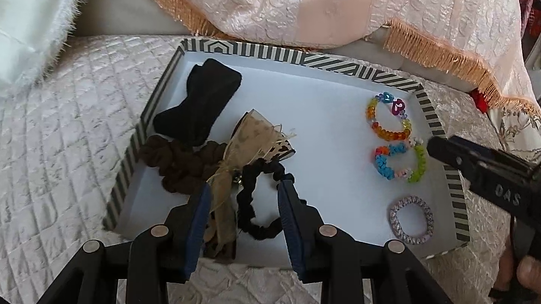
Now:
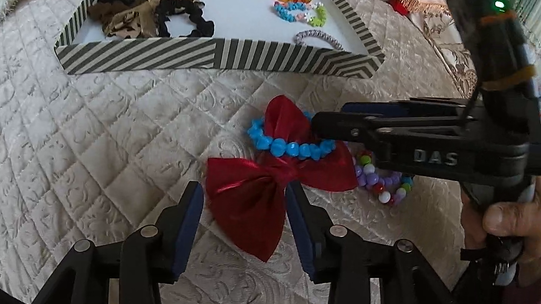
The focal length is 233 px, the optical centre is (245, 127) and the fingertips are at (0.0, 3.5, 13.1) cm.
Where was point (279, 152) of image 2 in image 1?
out of view
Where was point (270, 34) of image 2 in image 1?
[364, 208]
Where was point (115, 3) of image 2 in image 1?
[178, 148]
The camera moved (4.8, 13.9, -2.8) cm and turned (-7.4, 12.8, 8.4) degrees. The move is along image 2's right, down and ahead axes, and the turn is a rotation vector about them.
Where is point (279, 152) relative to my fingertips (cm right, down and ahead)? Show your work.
In image 1: out of view, so can't triangulate
Depth: about 14.2 cm
Right of the camera = (x - centre x) * depth / focal length = (279 - 245) * 14.2 / 233 = 2.1 cm
Down from the camera = (y - centre y) * depth / focal length = (152 - 127) * 14.2 / 233 = 1.5 cm
From the fingertips = (right, down, depth) - fingertips = (2.1, 1.5, 14.2) - (0.0, 3.5, 13.1) = (2.1, -2.0, 1.1) cm
Between the fingers? no
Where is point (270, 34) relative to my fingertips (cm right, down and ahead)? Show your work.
In image 1: (364, 208)
Lens distortion: too large to triangulate
Depth: about 24.5 cm
Right of the camera: about 2.9 cm
Down from the camera: about -10.5 cm
From the fingertips = (right, down, depth) - fingertips = (2.9, -10.5, 24.5) - (0.0, 3.5, 13.1) = (2.9, -14.0, 11.4) cm
Between the fingers? no
